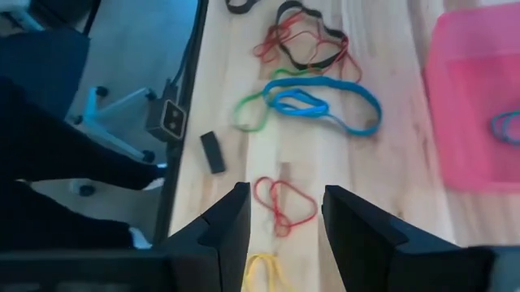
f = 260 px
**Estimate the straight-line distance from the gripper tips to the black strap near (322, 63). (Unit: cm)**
28.6

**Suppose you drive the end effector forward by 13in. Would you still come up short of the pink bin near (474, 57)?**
No.

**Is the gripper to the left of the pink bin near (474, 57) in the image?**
Yes.

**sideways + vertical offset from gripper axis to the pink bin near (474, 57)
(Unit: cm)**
right: 24.4 / up: 4.6

